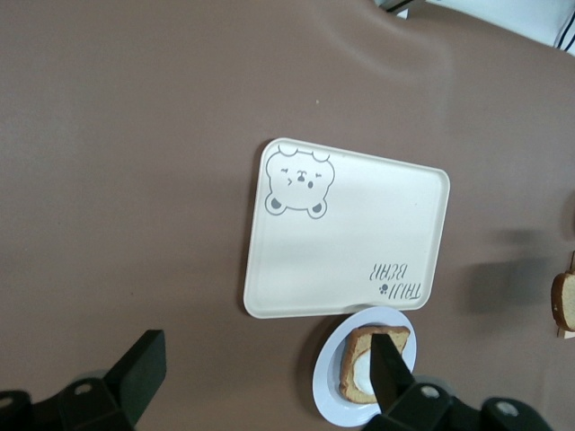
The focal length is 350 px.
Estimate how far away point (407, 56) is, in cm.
57.8
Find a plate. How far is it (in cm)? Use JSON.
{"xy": [344, 413], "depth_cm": 59.3}
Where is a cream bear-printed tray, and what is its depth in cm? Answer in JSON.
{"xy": [348, 224], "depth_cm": 57.3}
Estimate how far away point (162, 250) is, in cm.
45.5
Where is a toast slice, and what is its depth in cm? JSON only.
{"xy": [356, 388], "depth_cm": 58.1}
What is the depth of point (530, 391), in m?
0.898
